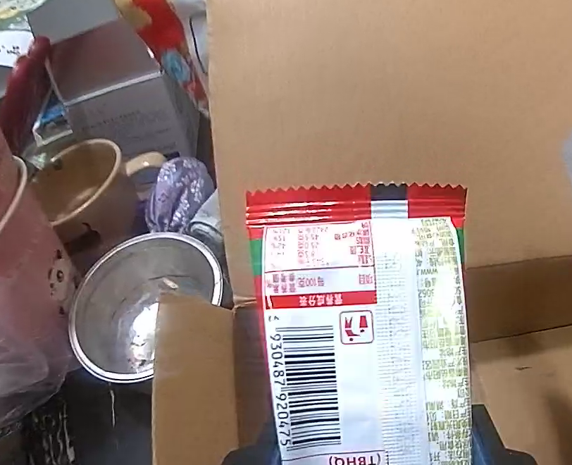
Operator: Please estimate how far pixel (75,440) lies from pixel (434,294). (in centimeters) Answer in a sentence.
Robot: In the real scene, pixel (75,440) and pixel (434,294) are separated by 25.1 centimeters, point to point.
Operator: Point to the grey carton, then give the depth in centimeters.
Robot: (117,91), 29.8 centimeters
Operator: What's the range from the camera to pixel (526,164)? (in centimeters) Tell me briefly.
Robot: The scene depth at pixel (526,164) is 16.9 centimeters.
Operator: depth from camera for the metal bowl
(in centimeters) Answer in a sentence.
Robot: The distance from the camera to the metal bowl comes out to 26.9 centimeters.
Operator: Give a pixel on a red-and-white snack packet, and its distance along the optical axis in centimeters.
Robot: (367,360), 9.6 centimeters
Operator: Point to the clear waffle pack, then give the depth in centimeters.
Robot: I can't answer that: there isn't a clear waffle pack in the photo.
